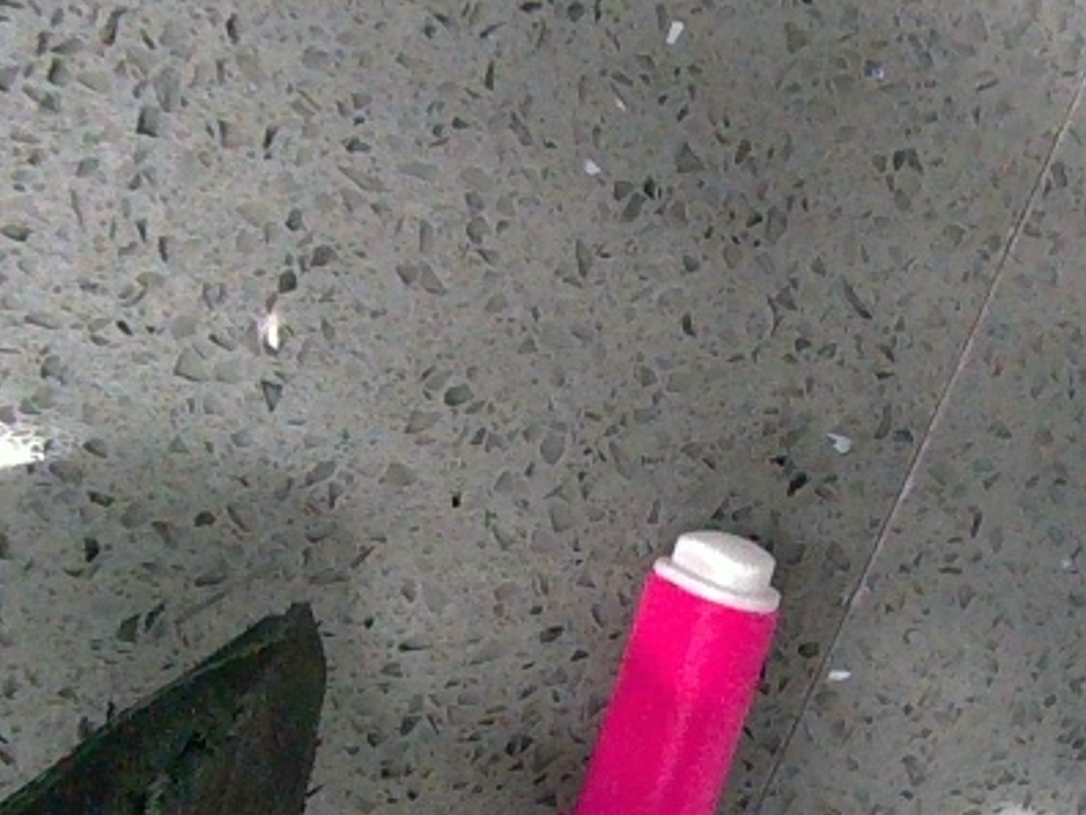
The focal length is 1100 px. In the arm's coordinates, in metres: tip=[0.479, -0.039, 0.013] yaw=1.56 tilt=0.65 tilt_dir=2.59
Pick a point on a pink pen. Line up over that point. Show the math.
Pink pen: at (708, 613)
Where the gripper would land: (679, 630)
Gap right in the image ≈ 0.003 m
Gap up in the image ≈ 0.002 m
Image right, in the arm's axes = (cos(yaw), sin(yaw)) = (cos(1.56), sin(1.56)) = (0.011, 1.000)
Image up, in the arm's axes = (-sin(yaw), cos(yaw)) = (-1.000, 0.011)
Move = gap right × image right + gap up × image up = 0.003 × (0.011, 1.000) + 0.002 × (-1.000, 0.011) = (-0.002, 0.003) m
New position = tip + move = (0.479, -0.039) + (-0.002, 0.003) = (0.477, -0.036) m
Distance to move = √((-0.002)² + 0.003²) = 0.004 m
Lined up before moving (within 0.02 m)? 0.004 < 0.02, so yes
